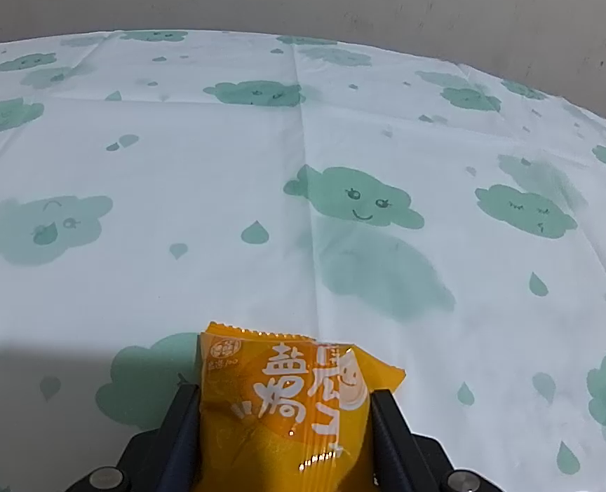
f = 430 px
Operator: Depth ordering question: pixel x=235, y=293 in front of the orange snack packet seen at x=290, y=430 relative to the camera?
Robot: no
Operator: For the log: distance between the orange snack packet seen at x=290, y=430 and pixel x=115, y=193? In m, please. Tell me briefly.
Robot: Somewhere around 0.144 meters.
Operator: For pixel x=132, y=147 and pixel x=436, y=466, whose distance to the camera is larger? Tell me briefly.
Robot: That would be pixel x=132, y=147.
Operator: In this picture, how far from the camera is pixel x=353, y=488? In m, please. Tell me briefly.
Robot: 0.092 meters from the camera.
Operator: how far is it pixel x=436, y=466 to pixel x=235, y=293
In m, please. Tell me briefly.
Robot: About 0.099 meters apart.
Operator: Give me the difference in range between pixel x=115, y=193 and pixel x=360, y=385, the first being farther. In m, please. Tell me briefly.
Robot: 0.080 meters.
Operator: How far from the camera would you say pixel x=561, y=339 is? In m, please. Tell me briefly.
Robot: The camera is 0.164 meters from pixel x=561, y=339.
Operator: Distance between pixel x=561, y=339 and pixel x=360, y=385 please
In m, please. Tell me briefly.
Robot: Looks like 0.114 meters.
